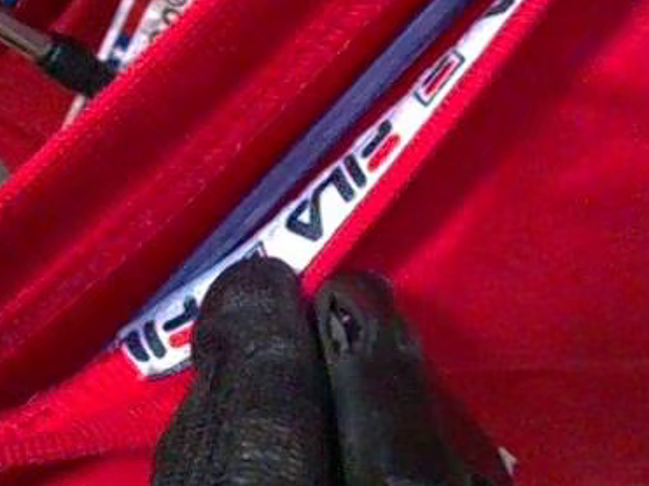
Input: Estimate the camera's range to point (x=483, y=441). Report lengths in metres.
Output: 0.073
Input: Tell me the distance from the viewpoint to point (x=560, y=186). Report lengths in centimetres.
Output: 11.3
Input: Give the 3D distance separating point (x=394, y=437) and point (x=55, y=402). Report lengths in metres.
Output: 0.063
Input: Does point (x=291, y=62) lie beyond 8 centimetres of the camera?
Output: Yes
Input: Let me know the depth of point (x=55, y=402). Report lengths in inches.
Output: 4.1
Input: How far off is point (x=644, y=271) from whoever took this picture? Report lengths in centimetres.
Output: 12.0
